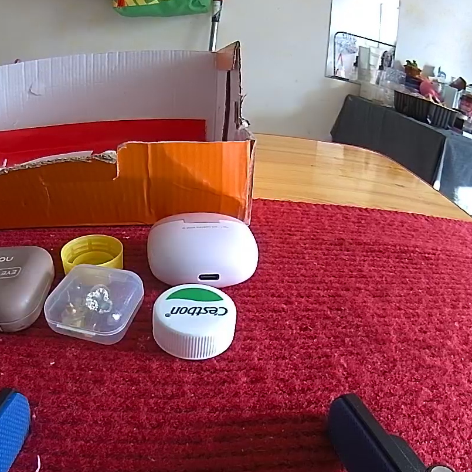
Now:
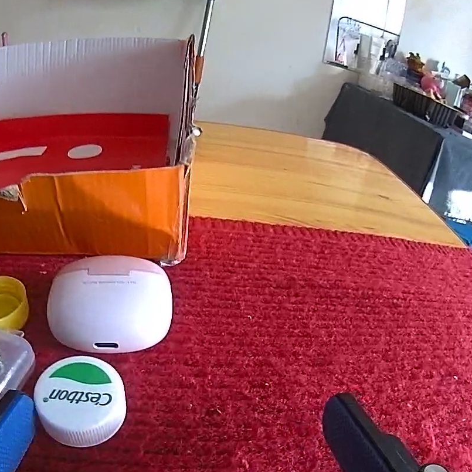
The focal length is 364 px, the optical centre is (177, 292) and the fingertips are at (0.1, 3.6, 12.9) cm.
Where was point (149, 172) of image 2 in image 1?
[225, 144]
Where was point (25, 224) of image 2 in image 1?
[112, 191]
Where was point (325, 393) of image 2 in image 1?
[389, 316]
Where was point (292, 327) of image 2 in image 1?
[350, 271]
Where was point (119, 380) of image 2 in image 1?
[229, 299]
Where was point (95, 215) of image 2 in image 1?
[179, 182]
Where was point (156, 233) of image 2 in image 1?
[228, 199]
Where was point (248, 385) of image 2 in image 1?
[328, 309]
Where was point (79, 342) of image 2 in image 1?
[182, 277]
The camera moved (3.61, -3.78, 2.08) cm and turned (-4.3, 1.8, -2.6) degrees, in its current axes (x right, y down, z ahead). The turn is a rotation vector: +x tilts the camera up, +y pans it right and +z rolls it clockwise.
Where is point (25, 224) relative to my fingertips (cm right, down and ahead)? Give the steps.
Same point in image 1: (112, 191)
Lens distortion: too large to triangulate
Depth ≈ 16.7 cm
Right of the camera ≈ -7.5 cm
Down from the camera ≈ -3.4 cm
From the fingertips = (right, down, depth) - fingertips = (-7.5, -3.4, 16.7) - (0.1, 3.6, 12.9) = (-7.6, -7.0, 3.8) cm
Between the fingers? no
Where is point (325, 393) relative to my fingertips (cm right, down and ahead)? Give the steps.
Same point in image 1: (389, 316)
Lens distortion: noticeable, but triangulation still works here
Corrected for the turn = (389, 316) rotated by (4.3, -1.8, 2.6) degrees = (373, 298)
Disparity in y = 298 - 393 = -95 px
Pixels from centre = 298 - 292 = 6 px
Depth = (focal length × move down - pixels from centre × move ahead) / disparity = (364 × (-3.78) - 6 × 2.08) / (-95) = (-1375.92 - 12.48) / (-95) = -1388.4 / (-95) = 14.6 cm
Right of the camera ≈ 6.5 cm
Down from the camera ≈ 4.4 cm
From the fingertips = (right, down, depth) - fingertips = (6.5, 4.4, 14.6) - (0.1, 3.6, 12.9) = (6.4, 0.8, 1.7) cm
Between the fingers? no
